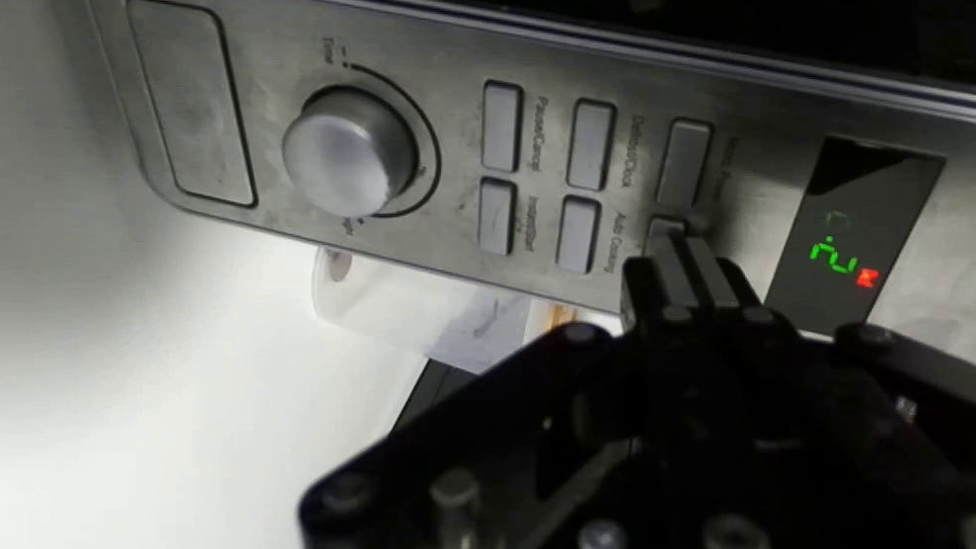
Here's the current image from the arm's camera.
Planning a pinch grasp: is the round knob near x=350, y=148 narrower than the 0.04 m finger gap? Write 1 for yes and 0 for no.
1
